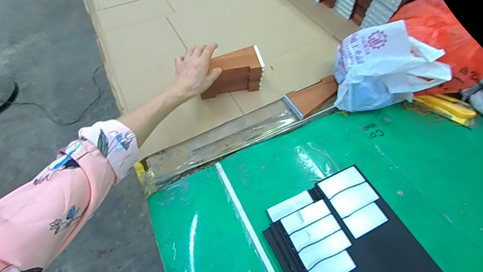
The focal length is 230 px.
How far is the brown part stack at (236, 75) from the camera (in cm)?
57.4
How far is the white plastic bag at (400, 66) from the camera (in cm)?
51.8
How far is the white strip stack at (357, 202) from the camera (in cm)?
43.0
